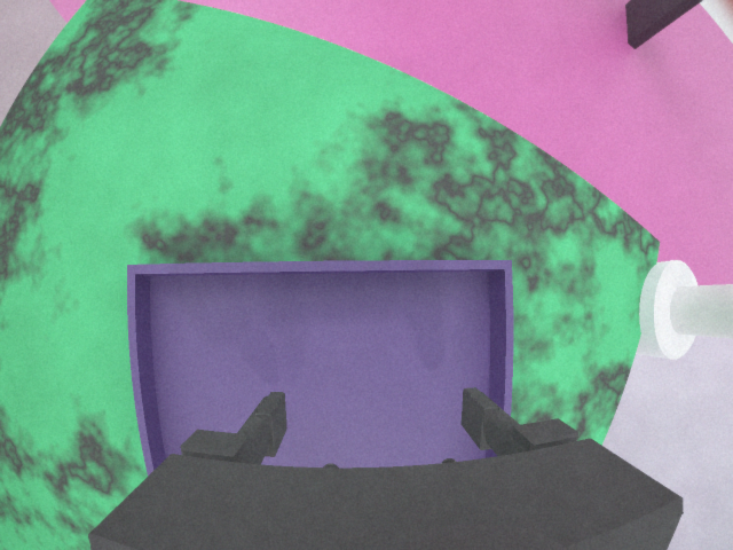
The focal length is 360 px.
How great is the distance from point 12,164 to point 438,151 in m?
0.332

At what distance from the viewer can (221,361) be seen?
191 millimetres

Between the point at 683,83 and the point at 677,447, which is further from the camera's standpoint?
the point at 683,83

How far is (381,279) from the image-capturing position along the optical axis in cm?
20.8

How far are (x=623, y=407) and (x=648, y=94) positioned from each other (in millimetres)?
1915

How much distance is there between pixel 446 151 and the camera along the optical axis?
0.223 meters

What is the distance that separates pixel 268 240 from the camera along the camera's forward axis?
0.663 feet

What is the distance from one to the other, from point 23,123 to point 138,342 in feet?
0.728

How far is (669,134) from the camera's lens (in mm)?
1383

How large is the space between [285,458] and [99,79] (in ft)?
0.989

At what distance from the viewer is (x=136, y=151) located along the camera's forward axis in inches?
7.53

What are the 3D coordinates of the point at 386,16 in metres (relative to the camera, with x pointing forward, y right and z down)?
(1.147, 0.079, -1.017)

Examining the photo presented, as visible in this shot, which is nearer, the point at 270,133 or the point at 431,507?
the point at 431,507

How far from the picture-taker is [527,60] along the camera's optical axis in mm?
1236

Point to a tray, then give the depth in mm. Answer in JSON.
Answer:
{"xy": [325, 351], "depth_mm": 200}

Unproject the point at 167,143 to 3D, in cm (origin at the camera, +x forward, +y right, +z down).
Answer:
(19.5, -12.8, -8.5)

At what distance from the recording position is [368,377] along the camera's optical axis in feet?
0.667

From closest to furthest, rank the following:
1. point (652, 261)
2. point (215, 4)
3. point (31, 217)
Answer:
point (31, 217), point (652, 261), point (215, 4)
